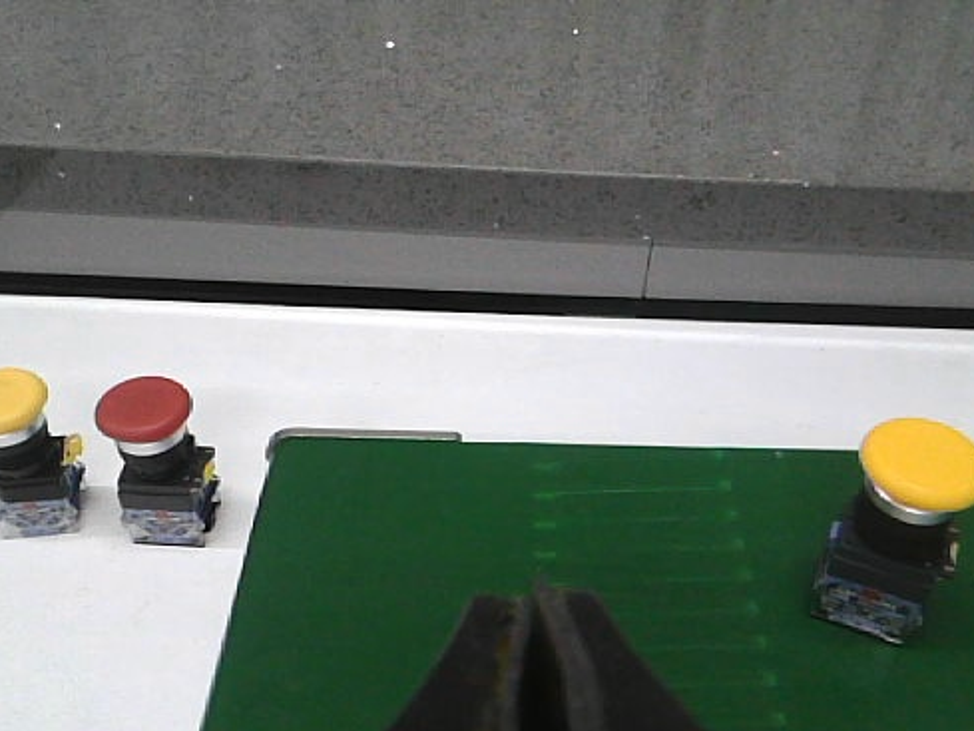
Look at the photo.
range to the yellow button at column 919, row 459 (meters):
0.316
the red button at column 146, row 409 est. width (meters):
0.037
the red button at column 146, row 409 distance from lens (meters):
0.407
